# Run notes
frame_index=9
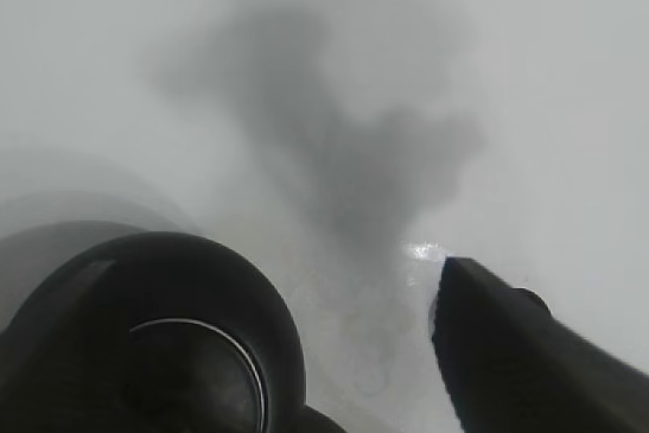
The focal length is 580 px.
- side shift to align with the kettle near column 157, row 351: 0.05 m left.
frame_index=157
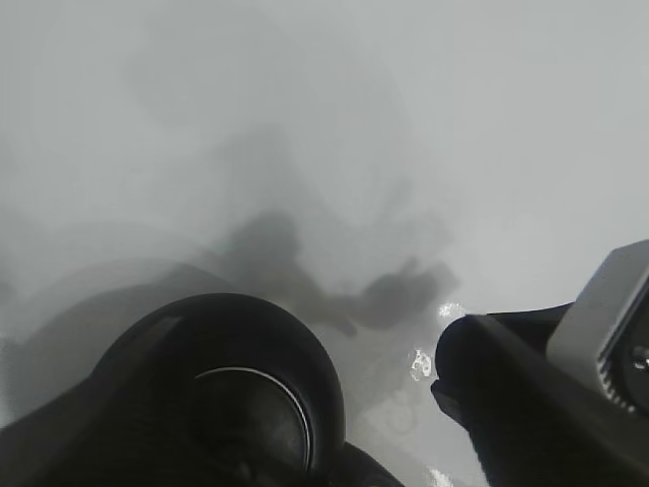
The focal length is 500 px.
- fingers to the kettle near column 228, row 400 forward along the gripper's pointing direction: 0.09 m.
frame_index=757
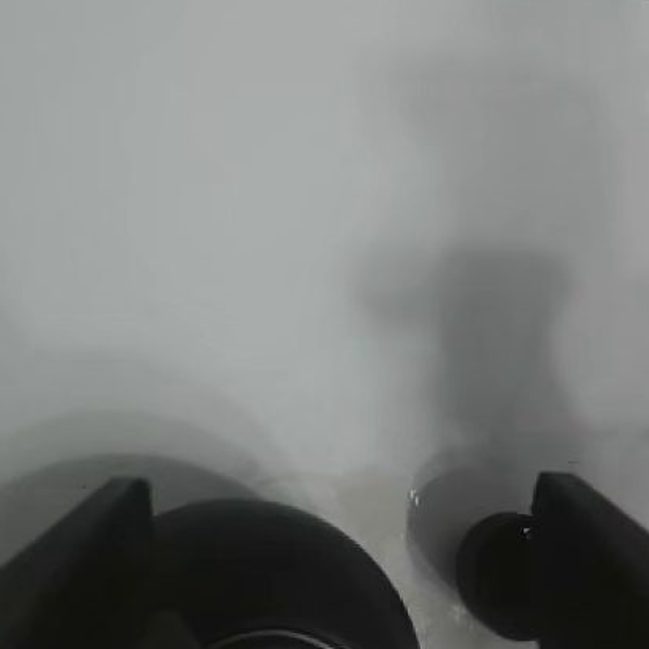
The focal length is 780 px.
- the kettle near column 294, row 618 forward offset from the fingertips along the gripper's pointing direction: 0.10 m.
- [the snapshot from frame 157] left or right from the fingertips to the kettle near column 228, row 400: Left.
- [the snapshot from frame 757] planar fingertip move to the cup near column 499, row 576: 0.08 m right, 0.16 m down.
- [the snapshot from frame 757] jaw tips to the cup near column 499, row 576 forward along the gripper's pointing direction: 0.19 m.
